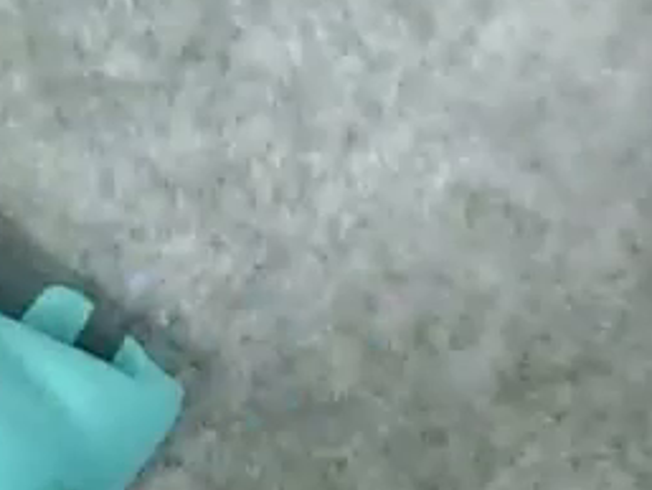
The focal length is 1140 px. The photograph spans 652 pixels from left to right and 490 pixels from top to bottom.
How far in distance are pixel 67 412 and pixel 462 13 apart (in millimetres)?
63

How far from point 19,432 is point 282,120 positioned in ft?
0.152

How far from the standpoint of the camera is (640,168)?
0.467 ft

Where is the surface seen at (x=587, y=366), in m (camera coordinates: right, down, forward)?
(0.032, 0.015, 0.147)

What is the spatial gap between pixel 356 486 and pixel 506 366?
2.4 cm

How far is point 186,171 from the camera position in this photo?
132 mm

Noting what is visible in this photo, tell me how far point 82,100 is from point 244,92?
1.8cm

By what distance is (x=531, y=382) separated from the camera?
5.75 inches

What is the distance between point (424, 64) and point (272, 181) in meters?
0.021

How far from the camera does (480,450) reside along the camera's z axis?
147 mm

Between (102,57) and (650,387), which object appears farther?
(650,387)

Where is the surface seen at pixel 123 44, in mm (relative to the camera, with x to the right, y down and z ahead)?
(-23, -22, 128)

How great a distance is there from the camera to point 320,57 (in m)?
0.132

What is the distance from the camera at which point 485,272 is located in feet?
0.464

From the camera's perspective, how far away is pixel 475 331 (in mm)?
143

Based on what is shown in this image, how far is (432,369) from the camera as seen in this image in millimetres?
143

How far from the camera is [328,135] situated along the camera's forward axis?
0.441 ft

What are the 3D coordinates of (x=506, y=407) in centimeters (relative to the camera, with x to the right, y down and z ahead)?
(2.3, 2.0, 14.6)

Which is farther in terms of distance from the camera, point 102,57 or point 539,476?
point 539,476

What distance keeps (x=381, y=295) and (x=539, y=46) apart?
3.3 centimetres
